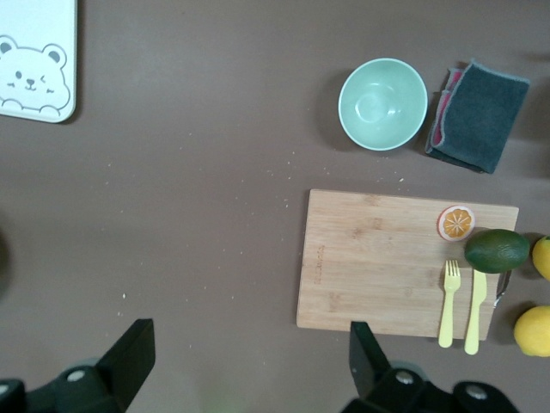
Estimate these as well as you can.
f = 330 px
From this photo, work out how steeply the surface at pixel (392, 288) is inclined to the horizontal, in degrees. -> 0 deg
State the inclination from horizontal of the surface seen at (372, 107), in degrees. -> 3 deg
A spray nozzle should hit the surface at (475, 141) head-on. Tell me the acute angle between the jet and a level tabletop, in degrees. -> 73 deg
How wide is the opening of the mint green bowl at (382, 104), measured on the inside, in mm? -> 109mm
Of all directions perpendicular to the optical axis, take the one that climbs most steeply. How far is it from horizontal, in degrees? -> 12 deg
